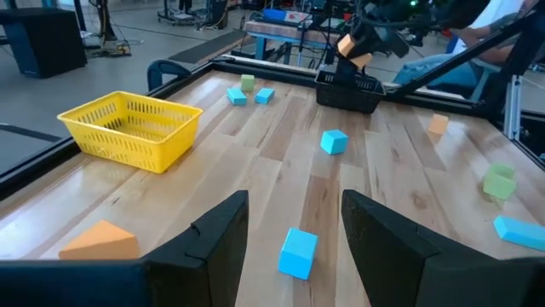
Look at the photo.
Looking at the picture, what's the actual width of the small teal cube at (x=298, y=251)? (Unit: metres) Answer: approx. 0.029 m
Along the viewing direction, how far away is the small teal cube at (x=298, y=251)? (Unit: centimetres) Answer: approx. 25.3 cm
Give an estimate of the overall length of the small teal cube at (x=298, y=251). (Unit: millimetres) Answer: approx. 41 mm
